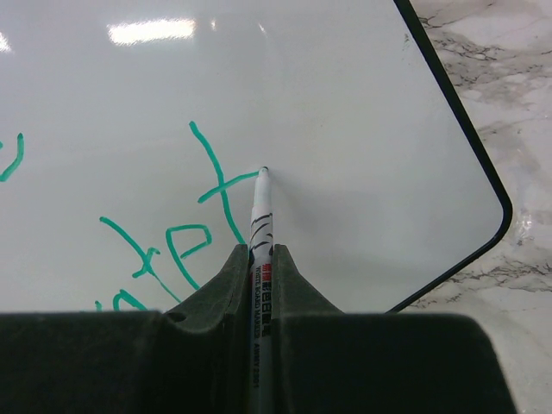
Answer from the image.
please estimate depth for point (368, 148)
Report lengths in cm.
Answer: 17.7 centimetres.
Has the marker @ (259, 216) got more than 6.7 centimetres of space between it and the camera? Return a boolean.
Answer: True
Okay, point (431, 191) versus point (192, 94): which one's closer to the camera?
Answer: point (192, 94)
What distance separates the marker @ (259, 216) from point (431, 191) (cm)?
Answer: About 10.6 centimetres apart.
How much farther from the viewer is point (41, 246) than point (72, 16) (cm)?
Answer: 3.9 centimetres.
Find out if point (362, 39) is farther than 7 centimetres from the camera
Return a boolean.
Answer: True
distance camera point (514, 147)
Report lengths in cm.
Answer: Roughly 24.0 centimetres.
